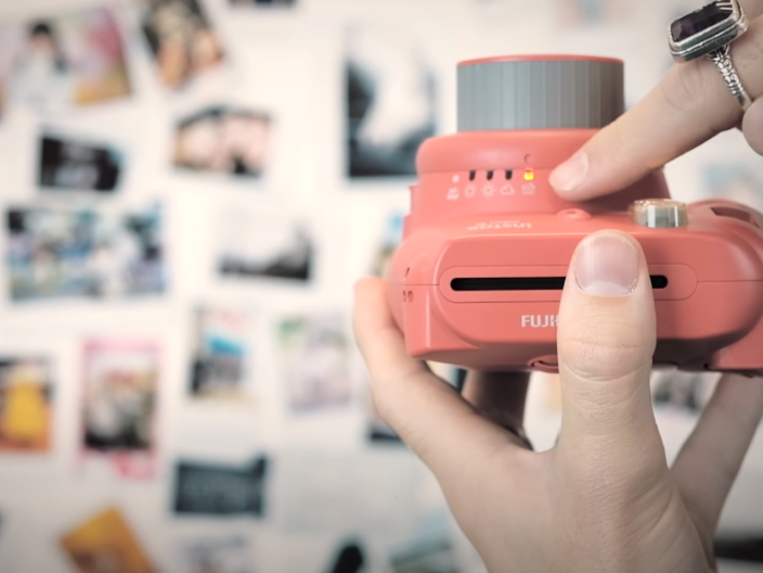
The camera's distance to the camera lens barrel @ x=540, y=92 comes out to 480 mm.
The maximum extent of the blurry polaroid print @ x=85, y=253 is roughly 99 mm.
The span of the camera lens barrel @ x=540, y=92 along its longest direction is 52 mm.
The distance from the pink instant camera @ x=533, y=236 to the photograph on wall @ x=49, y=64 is 608 mm.
